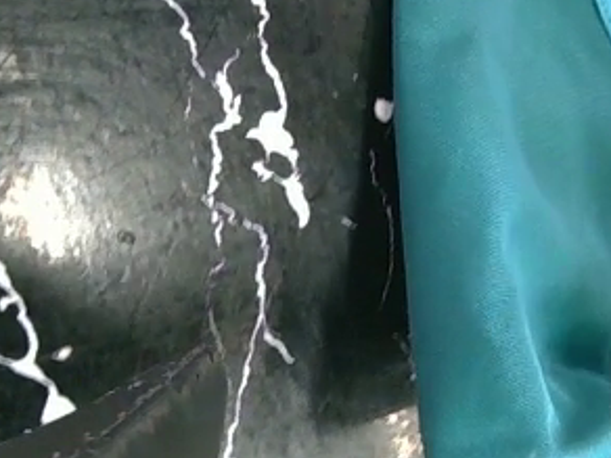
I want to know how far the spot at column 603, row 446 is from the camera. In centimeters, please.
It's roughly 18.1 cm from the lens.

Work out which of the spot at column 109, row 398 and the spot at column 438, row 226 is closer to the camera.
The spot at column 109, row 398, it seems.

How far would I have to move to get from the spot at column 333, row 456 to the spot at column 603, row 446 in a straight line in centimeters?
My estimate is 6.5 cm.

Which is farther from the spot the photo was taken from, the spot at column 333, row 456 or the spot at column 511, row 396?
I'd go with the spot at column 333, row 456.

Compute the norm of the vector from the spot at column 511, row 396 to the spot at column 390, row 80. In centimeters, please.
My estimate is 8.3 cm.

What's the straight distance from the spot at column 536, row 168 over to the spot at column 438, row 226 in centimeters?
~4.6 cm

